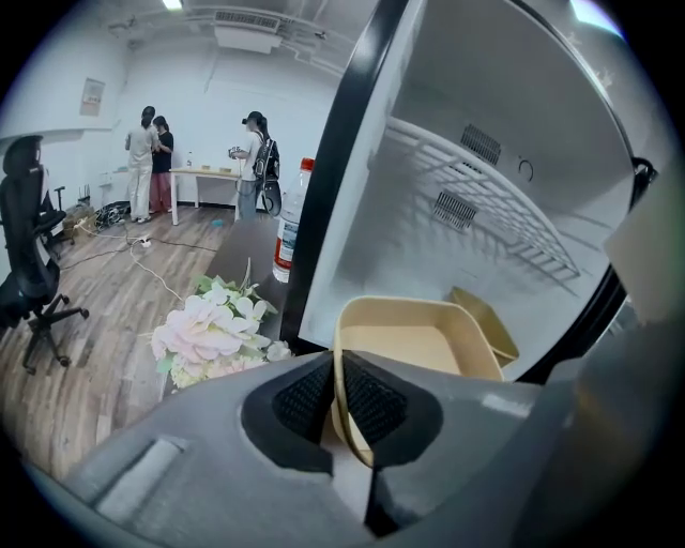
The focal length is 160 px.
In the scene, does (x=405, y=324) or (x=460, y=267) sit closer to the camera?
(x=405, y=324)

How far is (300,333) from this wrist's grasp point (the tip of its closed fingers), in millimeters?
78

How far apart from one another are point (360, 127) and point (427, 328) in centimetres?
19.0

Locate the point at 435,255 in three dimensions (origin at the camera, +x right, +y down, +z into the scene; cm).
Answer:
(20.4, -3.4, 31.1)

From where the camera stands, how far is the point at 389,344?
0.145 m

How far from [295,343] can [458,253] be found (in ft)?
1.157

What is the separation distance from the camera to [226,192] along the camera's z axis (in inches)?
96.05

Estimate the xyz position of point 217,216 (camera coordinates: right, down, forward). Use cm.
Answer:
(-201.8, -91.7, 226.3)

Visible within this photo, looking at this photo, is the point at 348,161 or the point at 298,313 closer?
the point at 348,161

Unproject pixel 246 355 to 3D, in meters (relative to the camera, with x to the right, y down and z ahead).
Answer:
(-0.083, 0.077, 0.125)

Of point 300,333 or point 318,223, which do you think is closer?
point 318,223

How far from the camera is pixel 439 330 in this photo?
0.160 metres

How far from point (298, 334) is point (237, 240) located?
13.94 inches

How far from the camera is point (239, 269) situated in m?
0.302

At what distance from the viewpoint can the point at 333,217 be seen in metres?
0.107

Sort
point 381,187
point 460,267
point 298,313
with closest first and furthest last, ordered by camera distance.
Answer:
point 298,313
point 381,187
point 460,267

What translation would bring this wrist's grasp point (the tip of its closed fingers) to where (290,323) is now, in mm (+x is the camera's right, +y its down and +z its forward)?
(-59, 2, 53)

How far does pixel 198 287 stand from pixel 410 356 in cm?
24.2

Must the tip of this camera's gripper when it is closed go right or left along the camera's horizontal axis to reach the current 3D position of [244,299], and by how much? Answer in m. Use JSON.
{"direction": "left", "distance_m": 0.101}

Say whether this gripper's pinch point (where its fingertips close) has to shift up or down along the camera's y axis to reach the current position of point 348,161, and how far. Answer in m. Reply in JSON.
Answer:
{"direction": "up", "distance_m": 0.122}

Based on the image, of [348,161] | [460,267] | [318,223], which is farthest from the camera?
[460,267]

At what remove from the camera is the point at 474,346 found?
138 millimetres

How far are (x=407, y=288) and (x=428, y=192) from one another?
195 mm

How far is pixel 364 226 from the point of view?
308 mm

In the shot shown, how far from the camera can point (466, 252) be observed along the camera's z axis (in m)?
0.294

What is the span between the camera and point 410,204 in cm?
27.8

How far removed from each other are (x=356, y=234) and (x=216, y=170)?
2.700 metres
